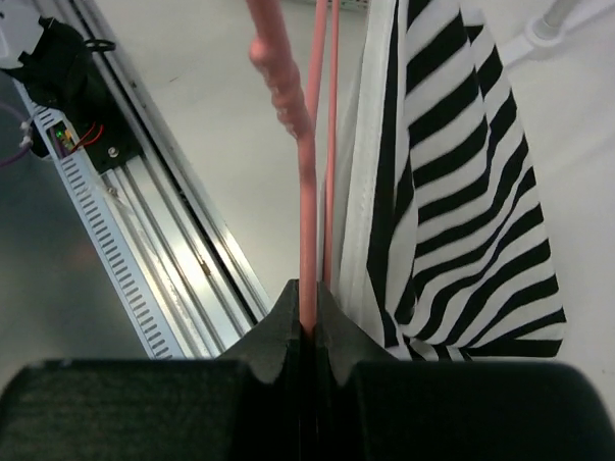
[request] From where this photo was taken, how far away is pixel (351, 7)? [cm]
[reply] ~59.0 cm
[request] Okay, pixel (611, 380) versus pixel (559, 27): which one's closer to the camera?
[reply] pixel (611, 380)
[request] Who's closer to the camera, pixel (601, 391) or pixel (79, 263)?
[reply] pixel (601, 391)
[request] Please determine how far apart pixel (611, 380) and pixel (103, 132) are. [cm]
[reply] ~72.7 cm
